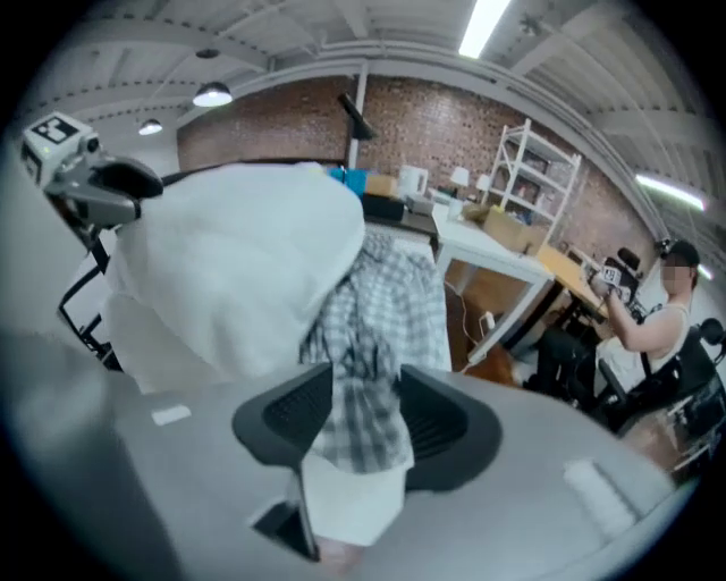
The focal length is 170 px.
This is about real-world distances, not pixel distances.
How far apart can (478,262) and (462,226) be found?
26.7 cm

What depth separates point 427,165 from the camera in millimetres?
2193

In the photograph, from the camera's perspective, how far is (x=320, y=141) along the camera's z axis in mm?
2315

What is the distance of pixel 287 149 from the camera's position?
2.479 metres

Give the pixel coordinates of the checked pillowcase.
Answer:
(364,431)

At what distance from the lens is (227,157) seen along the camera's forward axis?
106.89 inches

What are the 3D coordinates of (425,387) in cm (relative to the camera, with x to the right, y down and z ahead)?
(2.8, 4.9, 7.0)

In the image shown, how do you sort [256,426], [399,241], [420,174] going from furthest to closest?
[420,174] > [399,241] > [256,426]

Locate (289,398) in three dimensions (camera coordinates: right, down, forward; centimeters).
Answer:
(-3.1, 4.8, 6.0)

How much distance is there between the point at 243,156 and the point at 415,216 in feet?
13.500

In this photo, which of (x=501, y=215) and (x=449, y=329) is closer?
(x=501, y=215)

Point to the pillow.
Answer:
(226, 272)

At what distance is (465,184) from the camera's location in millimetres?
1621

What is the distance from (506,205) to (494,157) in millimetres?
789

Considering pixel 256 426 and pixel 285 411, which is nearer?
pixel 256 426

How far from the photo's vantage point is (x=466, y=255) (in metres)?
0.632

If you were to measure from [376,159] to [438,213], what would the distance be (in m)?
2.085

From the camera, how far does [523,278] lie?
1.997 ft

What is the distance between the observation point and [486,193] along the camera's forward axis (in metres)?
2.031
